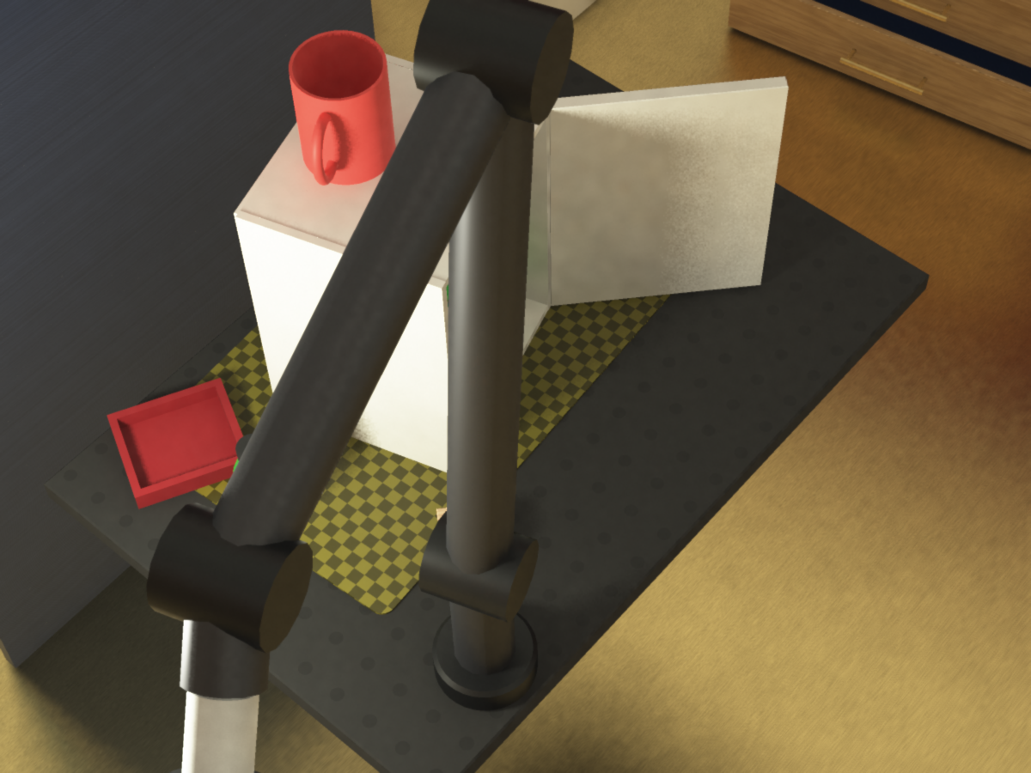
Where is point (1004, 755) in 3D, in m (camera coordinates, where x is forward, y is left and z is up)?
(2.511, -0.649, -0.490)

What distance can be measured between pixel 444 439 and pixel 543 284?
8.74 inches

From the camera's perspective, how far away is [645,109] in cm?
172.9

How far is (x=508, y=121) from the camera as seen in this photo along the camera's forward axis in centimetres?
117.9

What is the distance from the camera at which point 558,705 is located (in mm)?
2565

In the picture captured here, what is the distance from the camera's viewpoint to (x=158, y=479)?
184.1 cm

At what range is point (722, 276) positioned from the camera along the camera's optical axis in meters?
1.947

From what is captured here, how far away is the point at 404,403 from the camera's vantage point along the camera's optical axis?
177.4 cm

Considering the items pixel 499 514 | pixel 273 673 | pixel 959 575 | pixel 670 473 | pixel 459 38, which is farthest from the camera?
pixel 959 575

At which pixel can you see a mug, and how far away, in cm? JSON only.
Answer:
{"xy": [347, 124], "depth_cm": 160.5}

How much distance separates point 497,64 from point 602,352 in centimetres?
80.2

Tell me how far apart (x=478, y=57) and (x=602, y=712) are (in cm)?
155.6

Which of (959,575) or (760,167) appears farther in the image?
(959,575)

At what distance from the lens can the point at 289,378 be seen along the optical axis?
1.165m

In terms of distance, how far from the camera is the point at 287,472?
1.156 metres

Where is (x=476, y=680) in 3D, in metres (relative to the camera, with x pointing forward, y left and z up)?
(1.678, 0.035, -0.261)

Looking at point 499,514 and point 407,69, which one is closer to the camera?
point 499,514

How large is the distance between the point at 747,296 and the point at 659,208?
174 millimetres
